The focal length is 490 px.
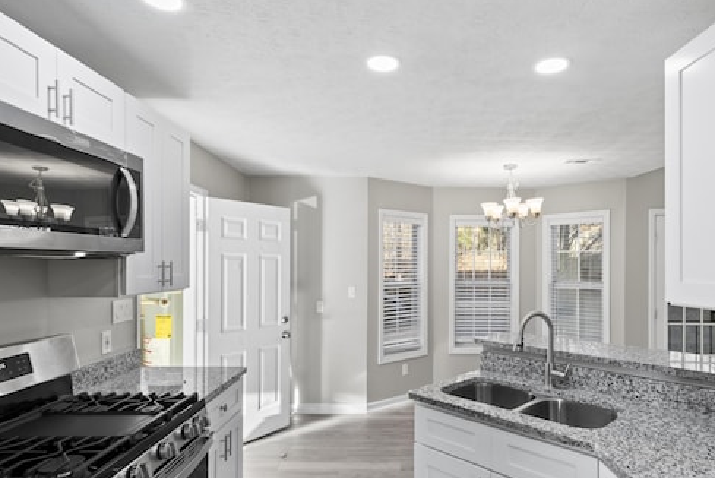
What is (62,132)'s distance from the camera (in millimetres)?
1758

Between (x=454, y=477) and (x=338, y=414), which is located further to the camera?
(x=338, y=414)

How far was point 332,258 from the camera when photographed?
16.7ft

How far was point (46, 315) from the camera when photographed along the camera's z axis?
2.30 m

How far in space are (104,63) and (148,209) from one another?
695 mm

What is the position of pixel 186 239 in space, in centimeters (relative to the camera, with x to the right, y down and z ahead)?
(-100, 0, 295)

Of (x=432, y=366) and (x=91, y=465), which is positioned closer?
(x=91, y=465)

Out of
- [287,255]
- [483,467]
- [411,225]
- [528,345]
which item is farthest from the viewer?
[411,225]

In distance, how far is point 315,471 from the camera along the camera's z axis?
3.53 meters

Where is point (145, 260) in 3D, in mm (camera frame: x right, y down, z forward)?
(-1038, 111, 2483)

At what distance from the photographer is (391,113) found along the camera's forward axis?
10.1ft

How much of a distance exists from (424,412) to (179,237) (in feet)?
5.49

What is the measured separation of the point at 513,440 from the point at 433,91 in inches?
71.1

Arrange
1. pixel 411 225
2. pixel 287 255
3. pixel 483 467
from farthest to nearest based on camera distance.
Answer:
1. pixel 411 225
2. pixel 287 255
3. pixel 483 467

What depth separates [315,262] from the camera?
5096 mm

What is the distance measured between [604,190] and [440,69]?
370cm

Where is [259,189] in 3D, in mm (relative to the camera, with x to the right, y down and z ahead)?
(-1004, -511, 5171)

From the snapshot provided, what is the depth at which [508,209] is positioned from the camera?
13.4 ft

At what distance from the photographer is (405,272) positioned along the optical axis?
551 centimetres

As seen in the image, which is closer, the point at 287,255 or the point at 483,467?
the point at 483,467

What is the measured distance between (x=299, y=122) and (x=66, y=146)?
5.51 feet

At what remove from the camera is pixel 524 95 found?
2705 millimetres

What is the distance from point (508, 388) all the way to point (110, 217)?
202cm
